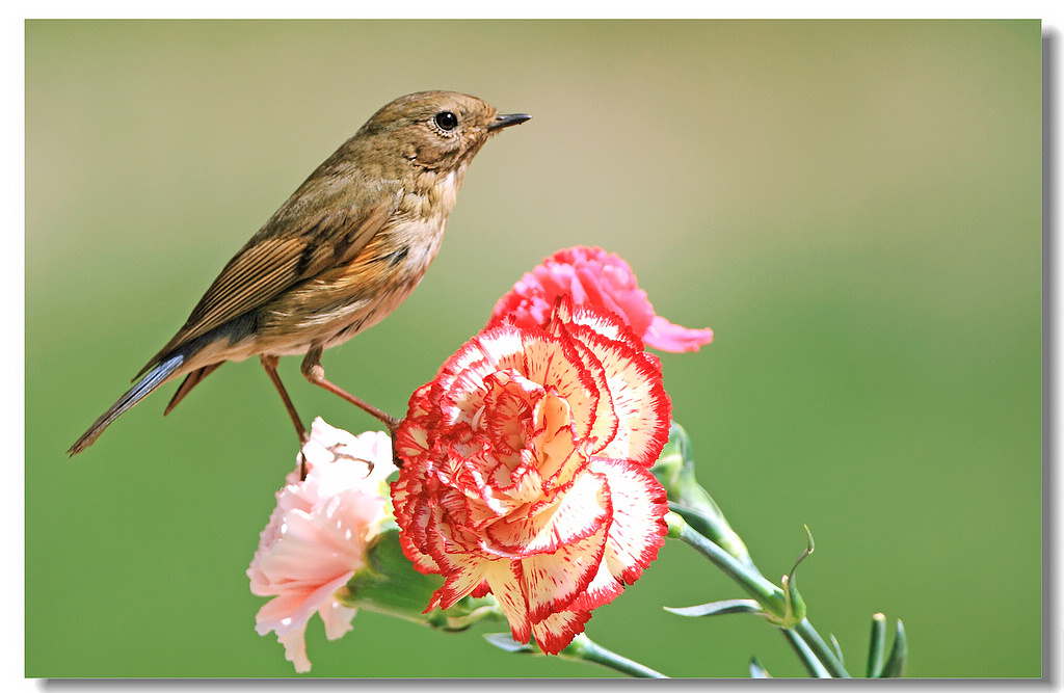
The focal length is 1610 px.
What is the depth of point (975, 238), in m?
0.492
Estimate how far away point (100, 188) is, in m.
0.480
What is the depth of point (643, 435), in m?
0.304
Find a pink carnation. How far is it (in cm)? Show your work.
Location: (319, 535)
Opposite edges: (285, 657), (364, 433)
Apparent size = √((364 - 285)² + (657 - 433)²) = 238 px
Actual size ≈ 4.8 cm
Depth = focal length × actual size / apparent size = 1610 × 4.8 / 238 = 32.5 cm
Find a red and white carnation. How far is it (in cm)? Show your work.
Location: (538, 469)
Opposite edges: (513, 635), (577, 305)
Apparent size = √((577 - 513)² + (635 - 305)²) = 336 px
Actual size ≈ 6.2 cm
Depth = focal length × actual size / apparent size = 1610 × 6.2 / 336 = 29.7 cm
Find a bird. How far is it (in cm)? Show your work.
Location: (333, 254)
Opposite edges: (71, 455), (485, 103)
Apparent size = √((485 - 71)² + (455 - 103)²) = 543 px
Actual size ≈ 13.7 cm
Depth = focal length × actual size / apparent size = 1610 × 13.7 / 543 = 40.6 cm
